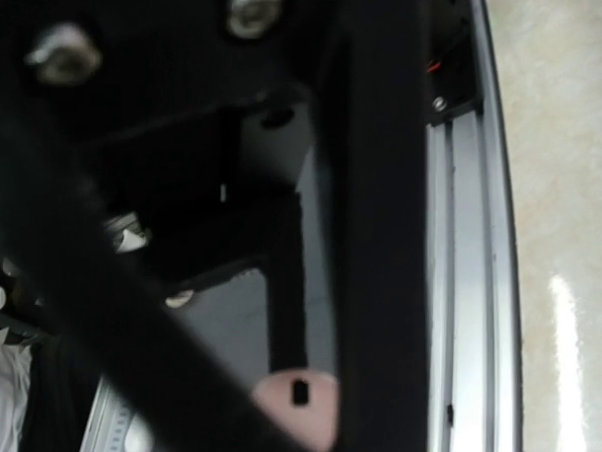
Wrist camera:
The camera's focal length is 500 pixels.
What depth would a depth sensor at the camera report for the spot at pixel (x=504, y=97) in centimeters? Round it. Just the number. 39
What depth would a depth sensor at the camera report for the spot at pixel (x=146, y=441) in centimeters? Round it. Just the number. 49
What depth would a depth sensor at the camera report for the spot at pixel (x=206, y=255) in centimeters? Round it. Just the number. 13
